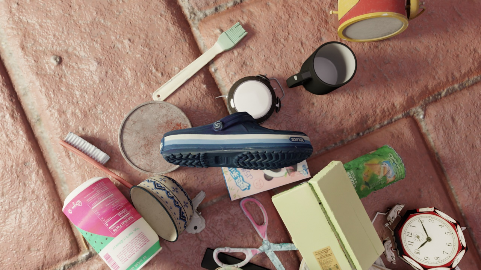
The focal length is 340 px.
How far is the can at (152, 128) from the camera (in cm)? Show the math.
Edges: (119, 127), (191, 127)
Physical size across the line of sight ≈ 12.9 cm
Size in the image = 191 - 119 = 72 px
Distance = focal length · physical size / size in the image = 340 · 12.9 / 72 = 60.9 cm
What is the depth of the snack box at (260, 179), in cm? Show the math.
Edges: (225, 184), (306, 161)
Physical size across the line of sight ≈ 15.4 cm
Size in the image = √((306 - 225)² + (184 - 161)²) = 84 px
Distance = focal length · physical size / size in the image = 340 · 15.4 / 84 = 62.3 cm
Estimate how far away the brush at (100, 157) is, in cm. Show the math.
Edges: (60, 140), (132, 186)
Physical size across the line of sight ≈ 15.3 cm
Size in the image = √((132 - 60)² + (186 - 140)²) = 85 px
Distance = focal length · physical size / size in the image = 340 · 15.3 / 85 = 61.2 cm
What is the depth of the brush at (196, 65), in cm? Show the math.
Edges: (157, 100), (242, 27)
Physical size across the line of sight ≈ 21.2 cm
Size in the image = √((242 - 157)² + (100 - 27)²) = 112 px
Distance = focal length · physical size / size in the image = 340 · 21.2 / 112 = 64.4 cm
